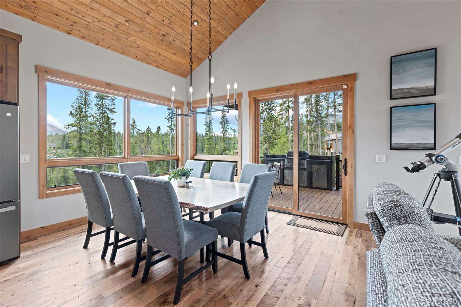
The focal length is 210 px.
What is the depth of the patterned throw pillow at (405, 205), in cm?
106.2
